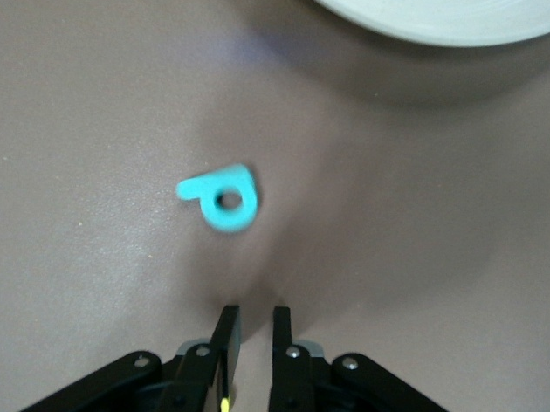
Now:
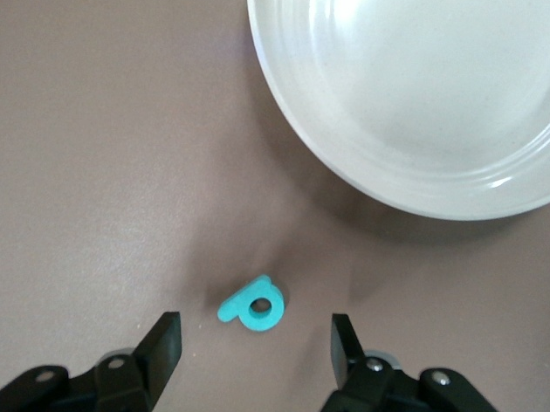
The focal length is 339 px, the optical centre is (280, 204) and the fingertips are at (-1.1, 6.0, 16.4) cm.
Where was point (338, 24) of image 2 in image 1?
out of view
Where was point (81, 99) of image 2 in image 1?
out of view
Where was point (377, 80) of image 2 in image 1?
out of view
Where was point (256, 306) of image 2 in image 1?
[224, 201]
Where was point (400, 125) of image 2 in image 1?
out of view
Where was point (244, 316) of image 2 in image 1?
[207, 204]
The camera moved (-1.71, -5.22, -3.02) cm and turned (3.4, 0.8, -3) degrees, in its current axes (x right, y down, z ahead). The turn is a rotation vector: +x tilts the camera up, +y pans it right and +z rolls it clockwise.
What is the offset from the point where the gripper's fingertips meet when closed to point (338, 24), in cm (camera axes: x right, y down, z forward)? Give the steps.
Match in image 1: out of view, so can't triangulate
Depth ~ 16.3 cm
Right of the camera = (x - centre x) * depth / focal length = (338 - 280) * 16.3 / 339 = 2.8 cm
Down from the camera = (y - centre y) * depth / focal length = (24 - 204) * 16.3 / 339 = -8.7 cm
From the fingertips = (right, down, depth) - fingertips = (2.8, -8.7, 16.3) - (-1.1, 6.0, 16.4) = (3.9, -14.7, -0.1) cm
Would the fingertips close on that exact spot? no
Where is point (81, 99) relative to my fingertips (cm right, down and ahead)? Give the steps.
Match in image 1: out of view, so can't triangulate
Depth ~ 16.9 cm
Right of the camera = (x - centre x) * depth / focal length = (81 - 280) * 16.9 / 339 = -9.9 cm
Down from the camera = (y - centre y) * depth / focal length = (99 - 204) * 16.9 / 339 = -5.2 cm
From the fingertips = (right, down, depth) - fingertips = (-9.9, -5.2, 16.9) - (-1.1, 6.0, 16.4) = (-8.8, -11.2, 0.5) cm
Would the fingertips close on that exact spot? no
